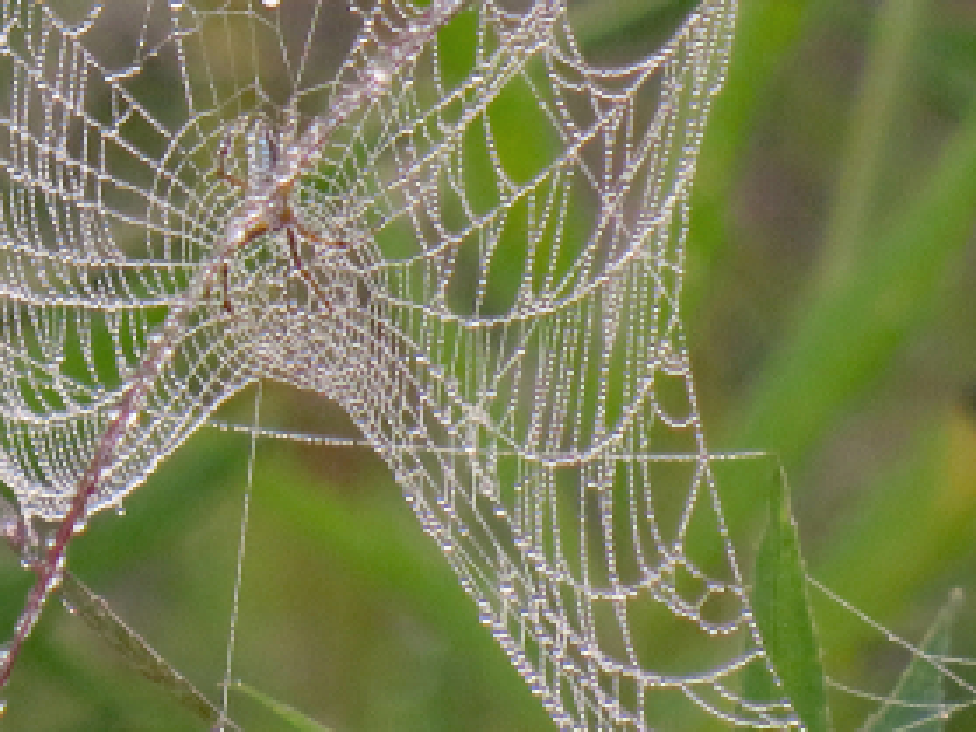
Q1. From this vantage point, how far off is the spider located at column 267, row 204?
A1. 0.349 metres.

